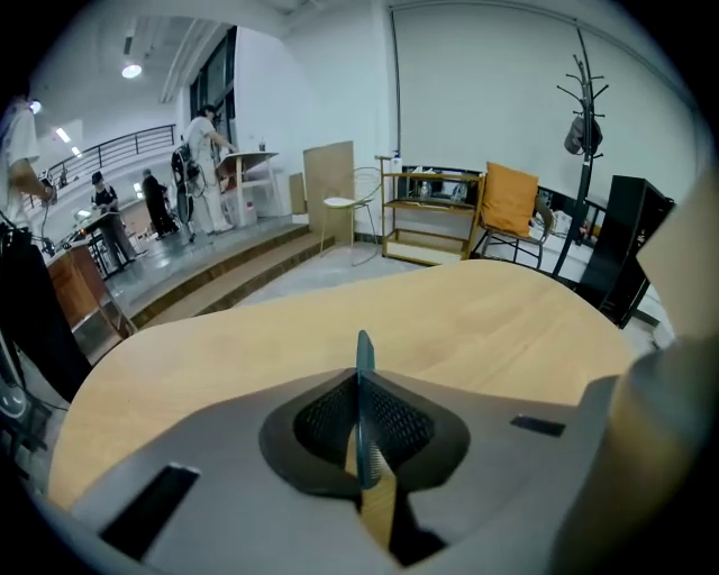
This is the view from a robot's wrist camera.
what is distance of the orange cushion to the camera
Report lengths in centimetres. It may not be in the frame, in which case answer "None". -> 83.0
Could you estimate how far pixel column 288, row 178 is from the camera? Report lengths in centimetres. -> 175.8
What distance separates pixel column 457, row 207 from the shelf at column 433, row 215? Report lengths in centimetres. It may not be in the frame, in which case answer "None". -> 22.0
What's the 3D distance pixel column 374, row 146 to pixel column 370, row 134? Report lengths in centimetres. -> 12.2
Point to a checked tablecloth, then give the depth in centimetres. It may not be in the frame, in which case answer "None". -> None
